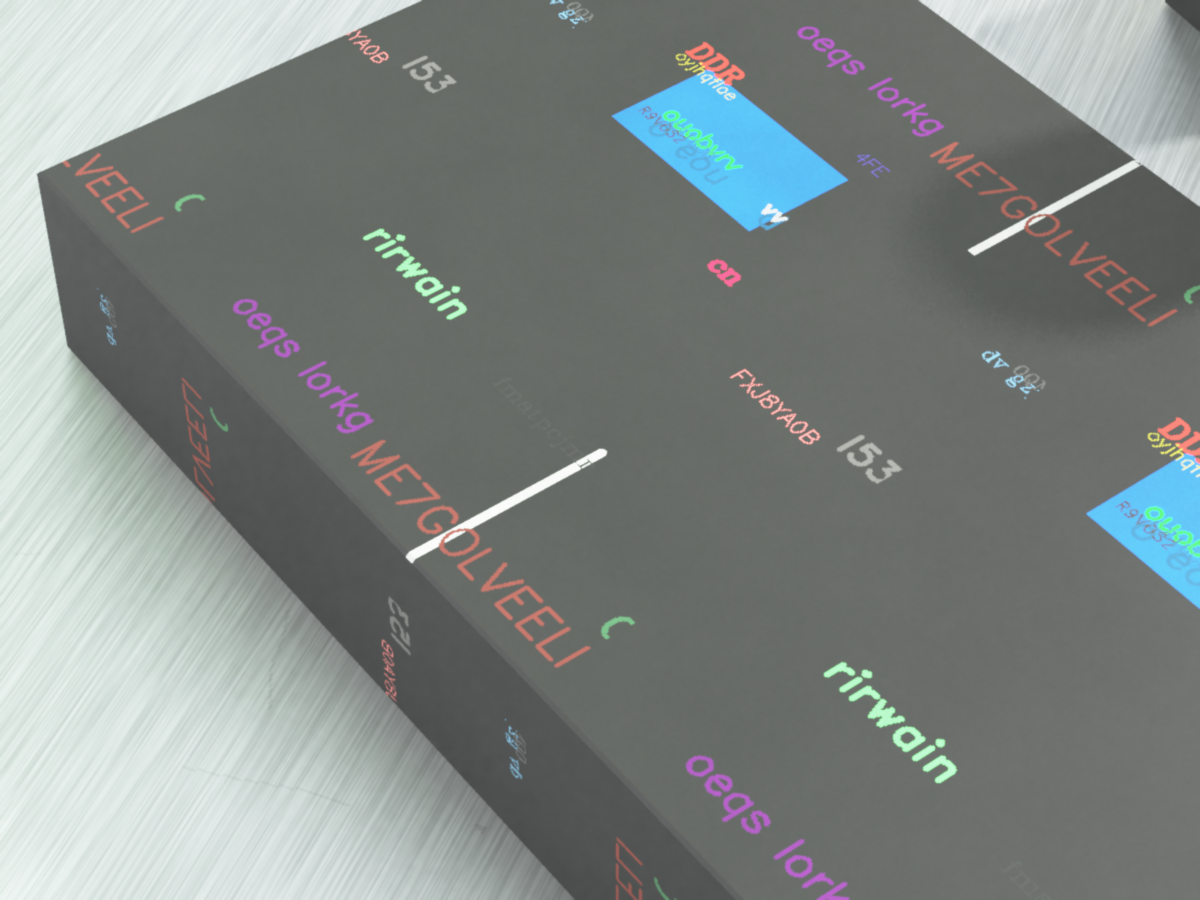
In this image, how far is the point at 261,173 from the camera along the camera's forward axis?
0.67 m

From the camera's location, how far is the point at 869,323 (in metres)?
0.63

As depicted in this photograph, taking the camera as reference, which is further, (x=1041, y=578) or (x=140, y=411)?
(x=140, y=411)

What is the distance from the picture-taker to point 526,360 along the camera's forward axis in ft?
2.04

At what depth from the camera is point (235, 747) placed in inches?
24.47

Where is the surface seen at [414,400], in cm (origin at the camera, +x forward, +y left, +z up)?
(61.5, 3.8, 1.0)

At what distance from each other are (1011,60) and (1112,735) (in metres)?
0.27

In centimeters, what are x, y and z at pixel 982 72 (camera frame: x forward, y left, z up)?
(68.9, -8.7, 8.6)

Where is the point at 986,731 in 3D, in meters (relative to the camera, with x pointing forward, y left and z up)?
(0.554, -0.071, -0.052)

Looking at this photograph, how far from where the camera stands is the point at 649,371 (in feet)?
2.04

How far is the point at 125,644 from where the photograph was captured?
2.103ft

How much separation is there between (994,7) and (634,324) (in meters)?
0.21

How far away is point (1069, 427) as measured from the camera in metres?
0.61

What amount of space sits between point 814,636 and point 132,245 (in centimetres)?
17.9

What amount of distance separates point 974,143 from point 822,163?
1.37 inches

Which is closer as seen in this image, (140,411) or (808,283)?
(808,283)

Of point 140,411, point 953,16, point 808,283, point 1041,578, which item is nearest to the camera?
point 1041,578

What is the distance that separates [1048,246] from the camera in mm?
647

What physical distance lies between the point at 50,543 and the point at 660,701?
0.552ft

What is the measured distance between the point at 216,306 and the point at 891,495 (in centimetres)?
14.9

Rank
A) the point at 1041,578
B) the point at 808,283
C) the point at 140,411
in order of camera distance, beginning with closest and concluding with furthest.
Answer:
the point at 1041,578 < the point at 808,283 < the point at 140,411

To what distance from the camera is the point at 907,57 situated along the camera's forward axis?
2.274ft

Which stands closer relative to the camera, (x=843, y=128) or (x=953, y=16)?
(x=843, y=128)
